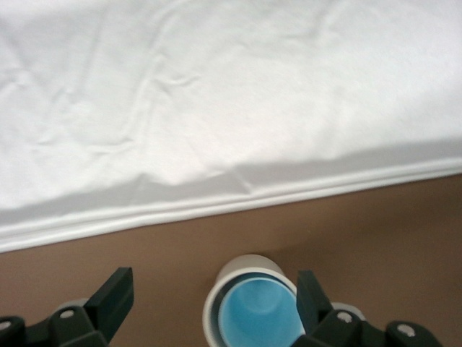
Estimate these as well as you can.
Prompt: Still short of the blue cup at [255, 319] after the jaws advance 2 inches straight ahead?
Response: Yes.

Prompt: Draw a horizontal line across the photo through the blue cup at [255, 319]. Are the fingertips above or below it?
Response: Above.

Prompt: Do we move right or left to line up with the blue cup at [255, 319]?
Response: Right.

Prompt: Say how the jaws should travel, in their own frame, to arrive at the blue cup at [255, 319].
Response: 1.3 inches to the right, then 3.6 inches down, then 4.2 inches forward.

